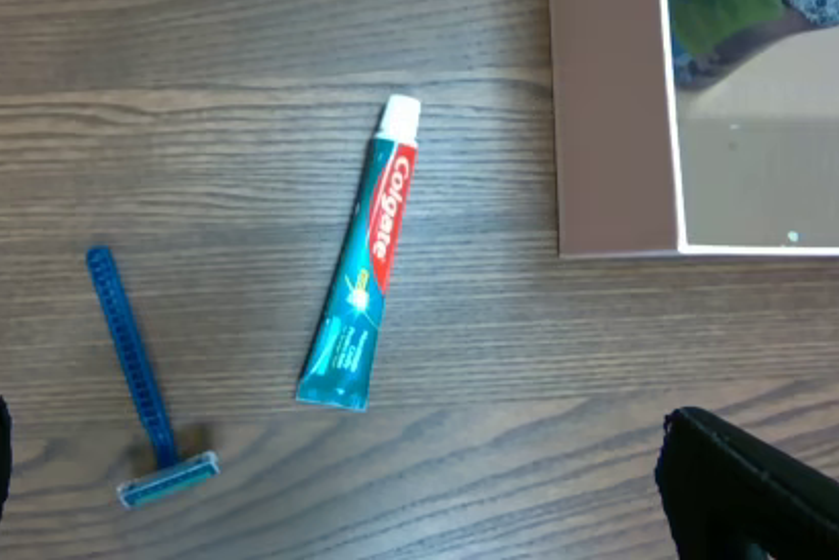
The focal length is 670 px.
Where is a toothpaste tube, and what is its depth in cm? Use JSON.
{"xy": [333, 379], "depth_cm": 30.1}
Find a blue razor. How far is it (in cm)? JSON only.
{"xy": [180, 475], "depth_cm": 28.6}
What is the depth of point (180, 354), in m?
0.308
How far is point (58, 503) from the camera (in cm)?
29.6
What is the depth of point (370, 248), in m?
0.301
